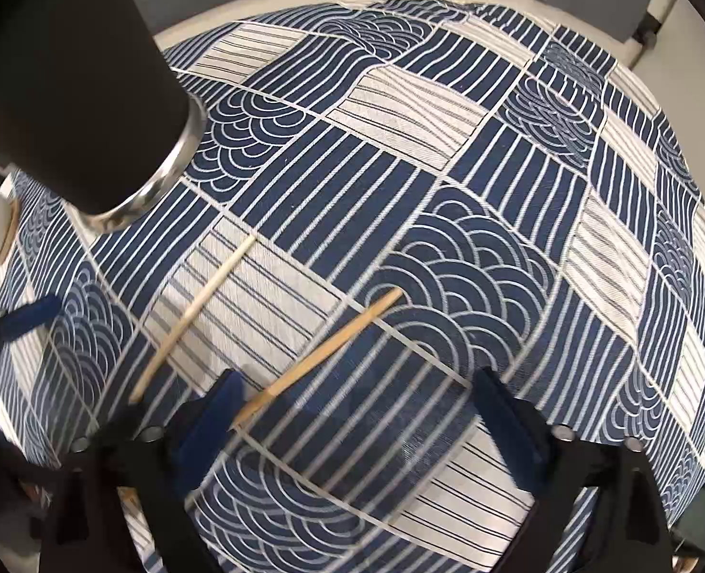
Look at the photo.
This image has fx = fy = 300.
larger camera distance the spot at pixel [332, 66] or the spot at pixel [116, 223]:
the spot at pixel [332, 66]
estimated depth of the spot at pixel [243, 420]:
0.11 meters
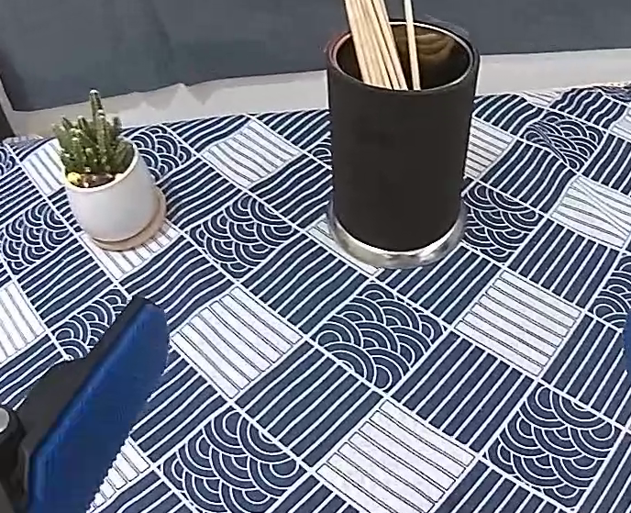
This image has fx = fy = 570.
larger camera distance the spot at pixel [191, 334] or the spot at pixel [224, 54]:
the spot at pixel [224, 54]
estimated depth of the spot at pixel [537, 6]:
0.58 meters
